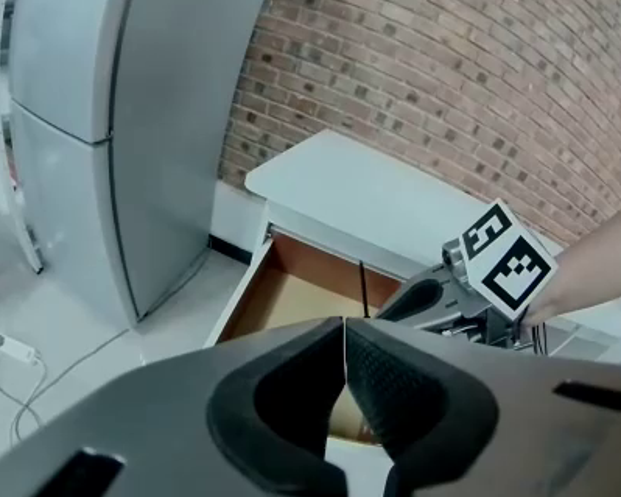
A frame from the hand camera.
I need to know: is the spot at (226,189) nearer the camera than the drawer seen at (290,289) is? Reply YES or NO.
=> NO
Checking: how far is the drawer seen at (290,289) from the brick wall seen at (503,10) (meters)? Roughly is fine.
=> approx. 1.11 m
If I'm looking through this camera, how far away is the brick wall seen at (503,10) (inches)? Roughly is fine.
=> approx. 15 in
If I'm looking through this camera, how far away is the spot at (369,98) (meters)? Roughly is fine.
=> approx. 0.69 m
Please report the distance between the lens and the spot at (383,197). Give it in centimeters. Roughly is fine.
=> approx. 45 cm
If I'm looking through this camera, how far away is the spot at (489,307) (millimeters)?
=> approx. 174 mm
